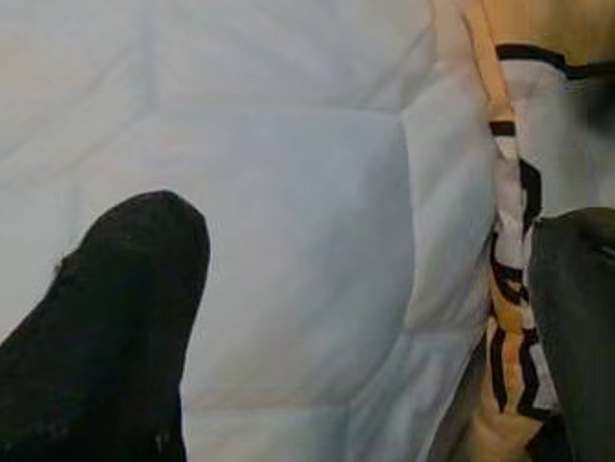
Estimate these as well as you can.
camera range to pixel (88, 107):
272 millimeters
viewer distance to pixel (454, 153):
290 millimeters
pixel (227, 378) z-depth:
245 millimeters
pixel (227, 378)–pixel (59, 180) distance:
91 millimeters
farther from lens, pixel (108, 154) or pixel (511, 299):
Pixel (511, 299)
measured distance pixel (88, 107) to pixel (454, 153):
140 millimeters
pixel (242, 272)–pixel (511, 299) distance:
124 millimeters
